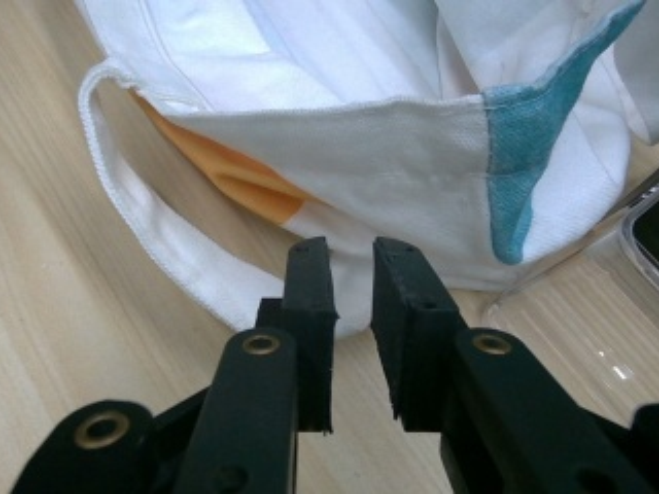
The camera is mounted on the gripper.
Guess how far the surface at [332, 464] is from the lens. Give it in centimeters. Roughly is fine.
It's roughly 15 centimeters from the lens.
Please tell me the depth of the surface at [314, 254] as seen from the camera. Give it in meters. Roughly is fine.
Depth: 0.10 meters.
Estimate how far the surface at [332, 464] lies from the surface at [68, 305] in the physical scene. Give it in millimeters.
The distance is about 108 millimeters.
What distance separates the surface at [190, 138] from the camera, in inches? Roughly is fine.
Its depth is about 6 inches.
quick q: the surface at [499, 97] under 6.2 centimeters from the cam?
no
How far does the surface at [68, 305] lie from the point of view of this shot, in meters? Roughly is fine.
Around 0.16 meters.
